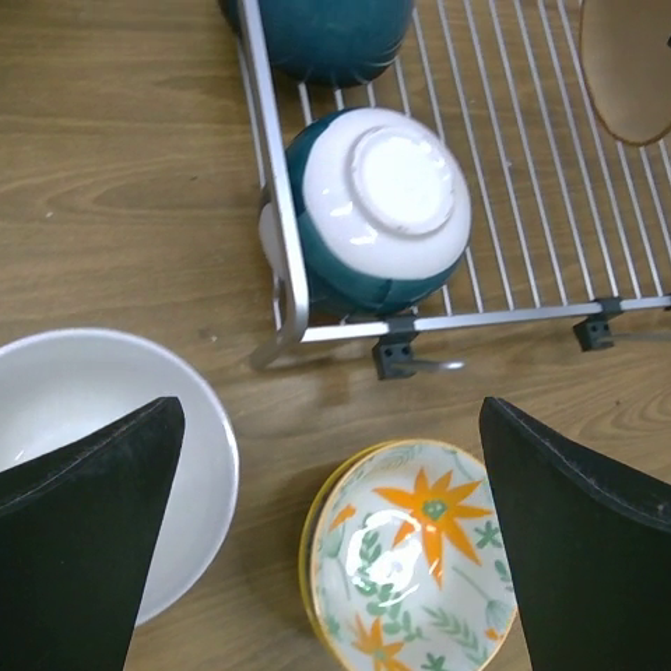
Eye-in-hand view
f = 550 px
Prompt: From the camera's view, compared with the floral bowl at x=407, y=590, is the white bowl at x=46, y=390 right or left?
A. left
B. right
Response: A

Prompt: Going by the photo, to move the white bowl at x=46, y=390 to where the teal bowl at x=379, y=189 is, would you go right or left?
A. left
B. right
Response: B

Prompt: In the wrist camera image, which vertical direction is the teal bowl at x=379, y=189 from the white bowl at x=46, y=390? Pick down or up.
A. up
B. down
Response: A

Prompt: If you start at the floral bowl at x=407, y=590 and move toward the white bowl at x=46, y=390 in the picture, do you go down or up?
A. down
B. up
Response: B

